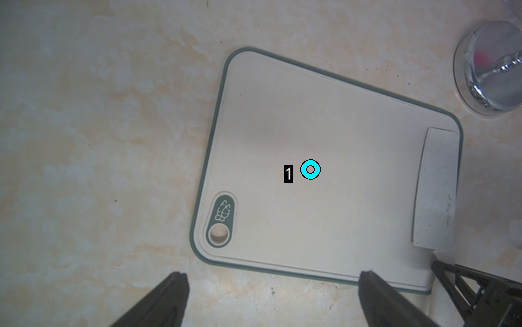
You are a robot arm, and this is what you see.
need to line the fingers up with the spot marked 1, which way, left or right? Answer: right
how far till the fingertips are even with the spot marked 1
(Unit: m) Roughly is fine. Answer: about 0.17 meters
